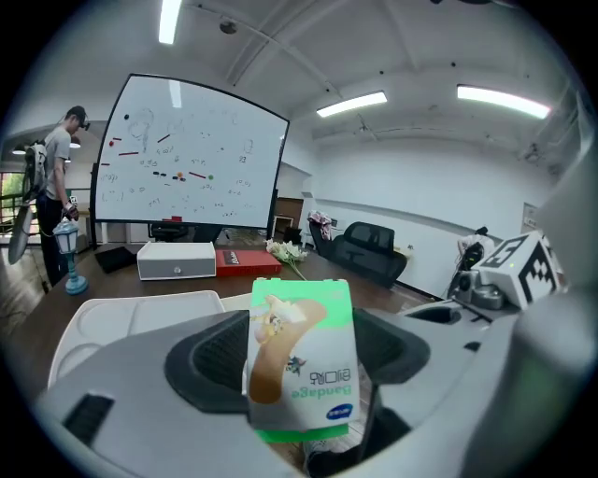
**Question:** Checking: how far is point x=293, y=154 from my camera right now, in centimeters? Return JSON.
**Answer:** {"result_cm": 321.1}

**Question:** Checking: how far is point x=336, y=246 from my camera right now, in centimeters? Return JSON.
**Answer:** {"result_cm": 99.0}

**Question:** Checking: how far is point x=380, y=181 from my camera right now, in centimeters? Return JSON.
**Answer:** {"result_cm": 257.0}

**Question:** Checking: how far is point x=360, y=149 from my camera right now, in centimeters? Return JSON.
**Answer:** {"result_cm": 282.1}

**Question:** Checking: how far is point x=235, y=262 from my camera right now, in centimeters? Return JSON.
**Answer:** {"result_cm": 48.9}

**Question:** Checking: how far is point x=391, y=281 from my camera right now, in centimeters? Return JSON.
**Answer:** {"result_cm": 67.4}

